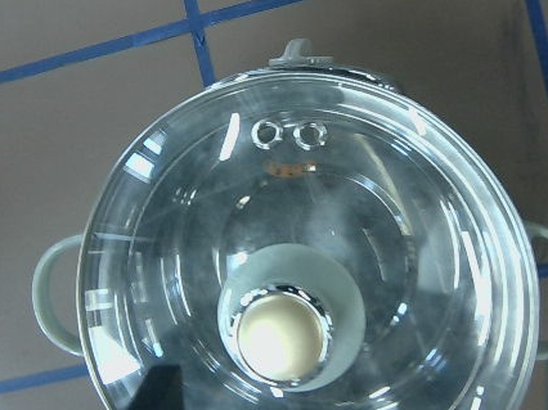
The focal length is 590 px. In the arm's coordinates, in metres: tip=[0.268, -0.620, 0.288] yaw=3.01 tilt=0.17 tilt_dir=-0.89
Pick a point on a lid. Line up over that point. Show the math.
Lid: pixel (342, 357)
Spot straight below the gripper: (377, 259)
Gap right in the picture ≈ -0.015 m
Gap up in the picture ≈ -0.032 m
Picture right, in the arm's axes = (cos(yaw), sin(yaw)) = (cos(3.01), sin(3.01)) = (-0.991, 0.131)
Picture up, in the arm's axes = (-sin(yaw), cos(yaw)) = (-0.131, -0.991)
Move = gap right × picture right + gap up × picture up = -0.015 × (-0.991, 0.131) + (-0.032) × (-0.131, -0.991) = (0.019, 0.030) m
New position = tip + move = (0.268, -0.620) + (0.019, 0.030) = (0.287, -0.590) m
Distance to move = √(0.019² + 0.030²) = 0.036 m
Lined up before moving (within 0.02 m)? 0.036 ≥ 0.02, so no
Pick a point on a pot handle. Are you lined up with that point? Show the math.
Pot handle: pixel (50, 325)
Spot straight below the gripper: (377, 259)
Gap right in the picture ≈ -0.188 m
Gap up in the picture ≈ -0.035 m
Picture right, in the arm's axes = (cos(yaw), sin(yaw)) = (cos(3.01), sin(3.01)) = (-0.991, 0.131)
Picture up, in the arm's axes = (-sin(yaw), cos(yaw)) = (-0.131, -0.991)
Move = gap right × picture right + gap up × picture up = -0.188 × (-0.991, 0.131) + (-0.035) × (-0.131, -0.991) = (0.191, 0.010) m
New position = tip + move = (0.268, -0.620) + (0.191, 0.010) = (0.459, -0.610) m
Distance to move = √(0.191² + 0.010²) = 0.191 m
Lined up (within 0.02 m)? 0.191 ≥ 0.02, so no
